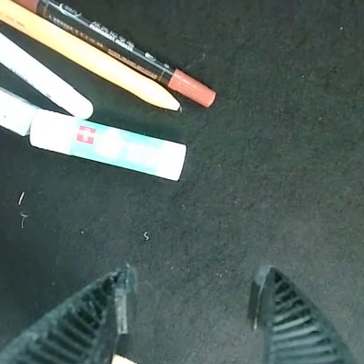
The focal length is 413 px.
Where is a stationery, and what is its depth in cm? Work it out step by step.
Location: (33, 72)
Edges: (0, 63), (14, 43)
Apparent size = sqrt((14 - 0)^2 + (63 - 43)^2) = 24 px
Real size: about 1.3 cm
Depth = focal length * real size / apparent size = 413 * 1.3 / 24 = 22.4 cm
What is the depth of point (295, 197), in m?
0.253
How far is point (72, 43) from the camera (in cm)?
21.7
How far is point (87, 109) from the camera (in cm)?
22.7
